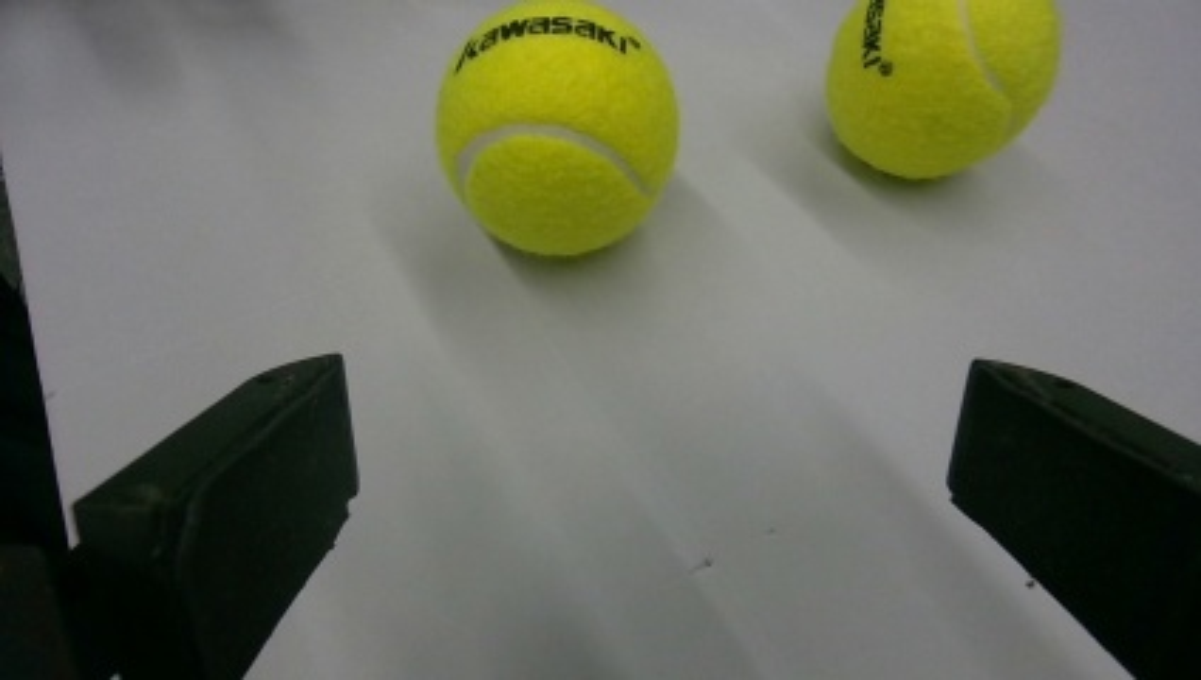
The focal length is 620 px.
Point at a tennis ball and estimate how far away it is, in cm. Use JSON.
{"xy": [556, 97], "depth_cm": 14.0}
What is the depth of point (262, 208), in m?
0.196
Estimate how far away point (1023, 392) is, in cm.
7.7
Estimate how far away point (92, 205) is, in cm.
19.2
